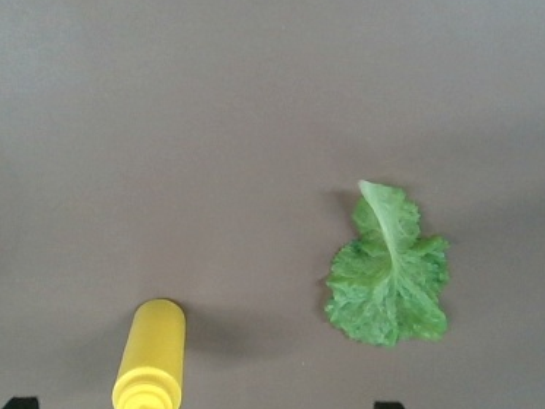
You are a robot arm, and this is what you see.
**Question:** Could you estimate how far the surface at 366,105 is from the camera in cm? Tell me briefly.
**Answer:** Depth: 48.5 centimetres.

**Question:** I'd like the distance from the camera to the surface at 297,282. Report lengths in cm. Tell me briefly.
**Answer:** Maybe 52.1 centimetres.

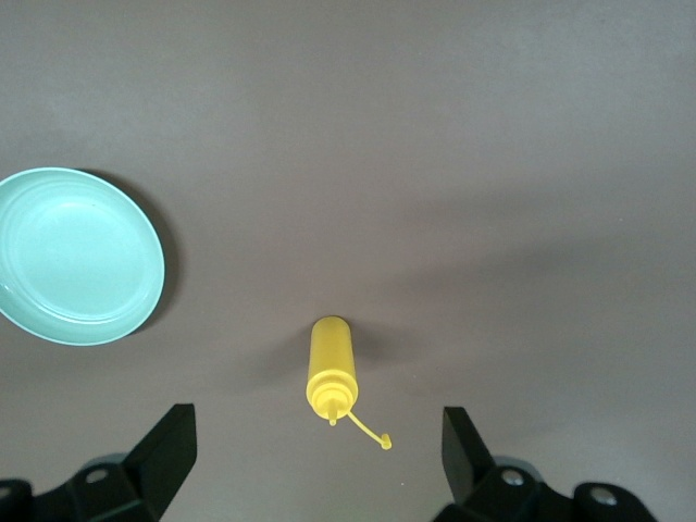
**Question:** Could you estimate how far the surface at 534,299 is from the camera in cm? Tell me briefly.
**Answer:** Depth: 51.8 centimetres.

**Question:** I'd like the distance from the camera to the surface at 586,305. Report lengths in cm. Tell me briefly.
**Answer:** Maybe 52.5 centimetres.

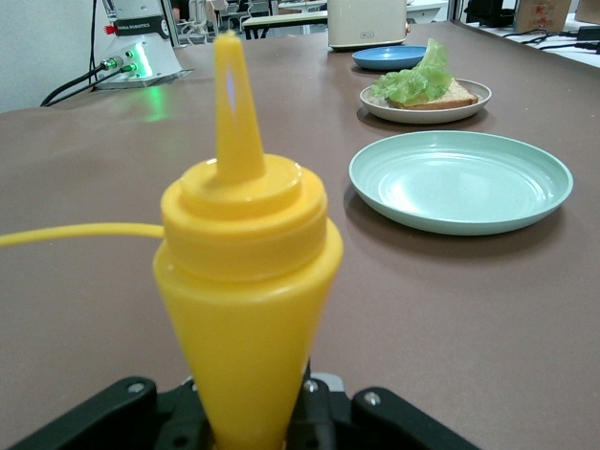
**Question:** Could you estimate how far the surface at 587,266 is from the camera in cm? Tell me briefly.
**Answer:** Depth: 26.2 centimetres.

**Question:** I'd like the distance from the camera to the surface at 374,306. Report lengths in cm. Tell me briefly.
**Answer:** Maybe 25.1 centimetres.

